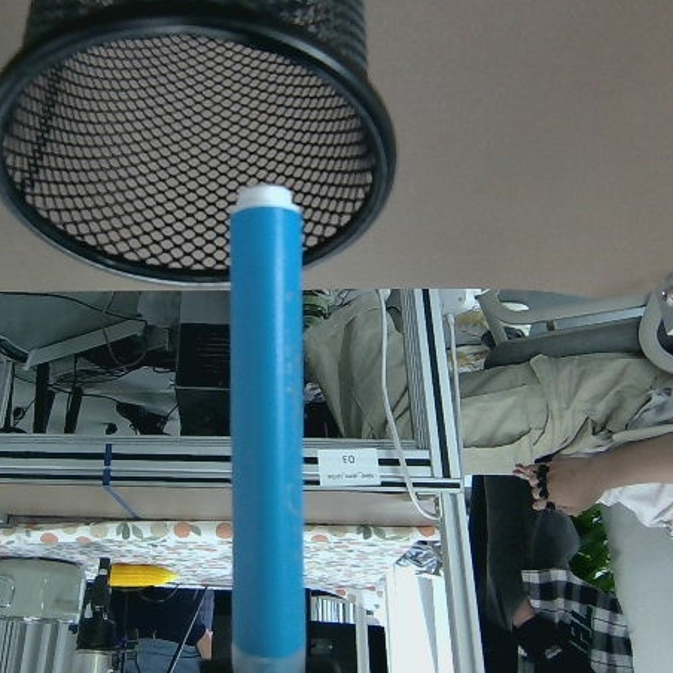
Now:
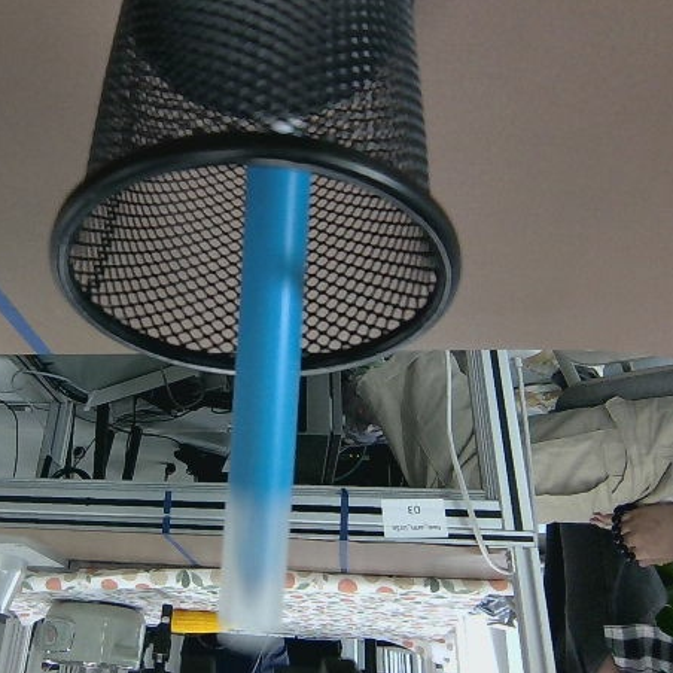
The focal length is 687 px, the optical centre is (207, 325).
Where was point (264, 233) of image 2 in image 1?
moved
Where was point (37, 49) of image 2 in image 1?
out of view
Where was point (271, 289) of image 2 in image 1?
moved
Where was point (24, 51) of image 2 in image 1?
out of view
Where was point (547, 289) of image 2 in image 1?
[474, 226]
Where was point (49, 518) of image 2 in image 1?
out of view
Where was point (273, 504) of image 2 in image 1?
moved
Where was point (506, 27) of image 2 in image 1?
out of view
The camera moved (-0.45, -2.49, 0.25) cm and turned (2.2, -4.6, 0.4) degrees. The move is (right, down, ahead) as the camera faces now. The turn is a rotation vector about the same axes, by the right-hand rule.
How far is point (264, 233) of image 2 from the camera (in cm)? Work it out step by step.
In image 1: it moved, so can't triangulate
Estimated depth ≈ 17.4 cm
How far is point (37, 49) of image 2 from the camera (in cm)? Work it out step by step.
In image 1: out of view, so can't triangulate
Estimated depth ≈ 26.6 cm
